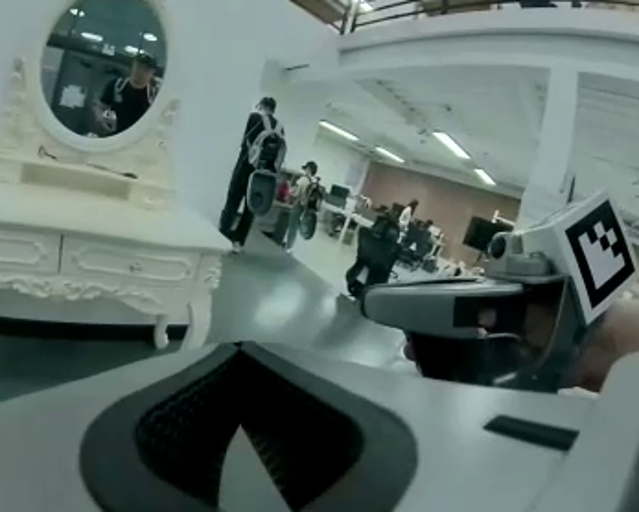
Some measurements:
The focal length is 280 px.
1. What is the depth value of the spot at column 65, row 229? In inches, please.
Roughly 18.7 inches.
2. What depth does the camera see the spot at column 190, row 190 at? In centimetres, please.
100.3 centimetres or so.
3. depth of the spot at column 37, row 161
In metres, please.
It's about 0.536 metres away.
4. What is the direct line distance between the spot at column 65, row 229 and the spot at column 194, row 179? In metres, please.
0.590 metres
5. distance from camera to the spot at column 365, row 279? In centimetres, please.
Approximately 315.0 centimetres.
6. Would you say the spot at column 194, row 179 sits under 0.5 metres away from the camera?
no
